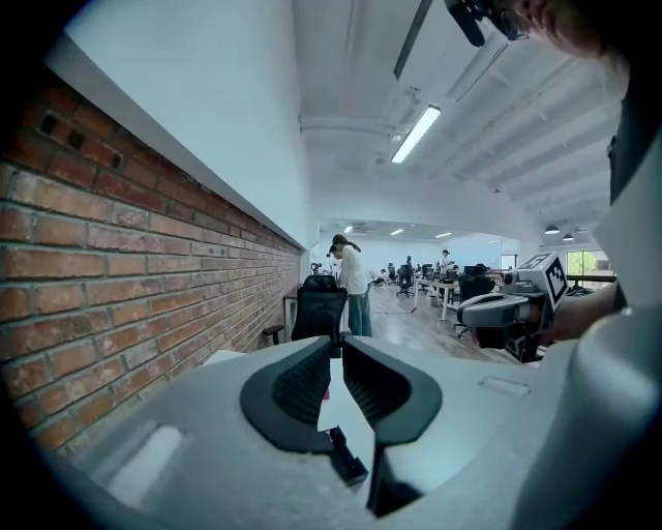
Can you measure the point at (x=377, y=261) to the point at (x=441, y=184) (feet)? Tell me briefly. Just about 9.7 feet.
Estimate how far from the lens the point at (x=395, y=283) is. Use feet. Answer in a sentence. The camera is 16.5 feet from the point at (x=395, y=283).
If you stretched a string from the point at (x=384, y=222) straight to the point at (x=372, y=323), how long would it be (feet)? Answer in a sentence. That's roughly 7.2 feet.
closer to camera: the point at (x=441, y=184) or the point at (x=390, y=234)? Answer in a sentence. It looks like the point at (x=441, y=184) is nearer.
